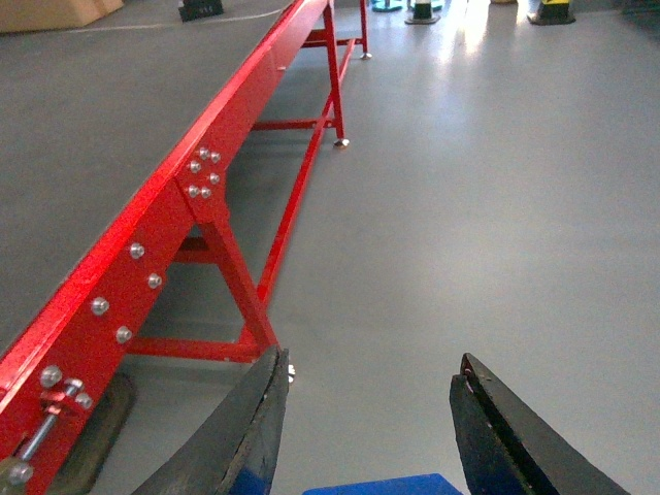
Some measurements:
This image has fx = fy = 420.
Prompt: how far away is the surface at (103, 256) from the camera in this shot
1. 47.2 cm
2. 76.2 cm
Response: 1

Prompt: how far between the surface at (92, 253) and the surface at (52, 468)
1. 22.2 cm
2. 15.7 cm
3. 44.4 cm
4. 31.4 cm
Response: 1

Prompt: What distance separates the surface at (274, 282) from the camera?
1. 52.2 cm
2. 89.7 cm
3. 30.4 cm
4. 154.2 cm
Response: 4

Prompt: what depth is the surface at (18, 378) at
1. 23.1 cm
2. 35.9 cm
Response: 2

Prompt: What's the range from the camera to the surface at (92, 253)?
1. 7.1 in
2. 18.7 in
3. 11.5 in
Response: 2

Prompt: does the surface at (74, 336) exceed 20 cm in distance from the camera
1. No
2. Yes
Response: 2

